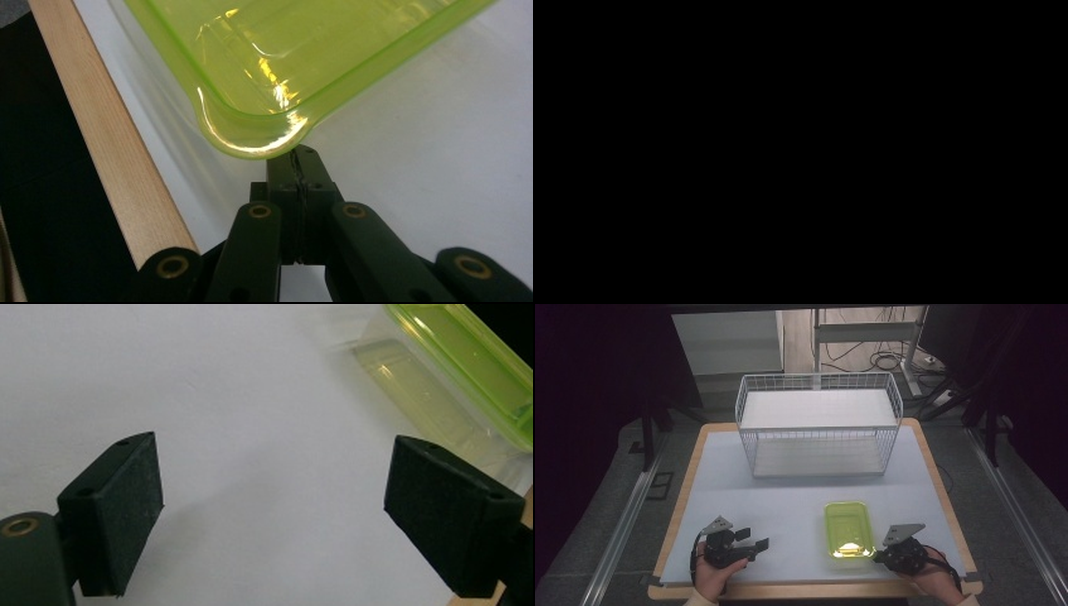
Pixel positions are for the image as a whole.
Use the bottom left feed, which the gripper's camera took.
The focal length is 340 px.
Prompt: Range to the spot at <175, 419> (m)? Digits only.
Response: 0.158

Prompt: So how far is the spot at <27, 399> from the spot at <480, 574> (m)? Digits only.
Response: 0.162

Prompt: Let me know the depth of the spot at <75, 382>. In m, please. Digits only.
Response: 0.144

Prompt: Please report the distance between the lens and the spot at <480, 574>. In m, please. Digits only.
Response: 0.081

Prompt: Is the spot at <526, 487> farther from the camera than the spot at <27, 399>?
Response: Yes.

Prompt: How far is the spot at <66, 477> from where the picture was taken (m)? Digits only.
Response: 0.120

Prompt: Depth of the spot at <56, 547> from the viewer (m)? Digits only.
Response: 0.059

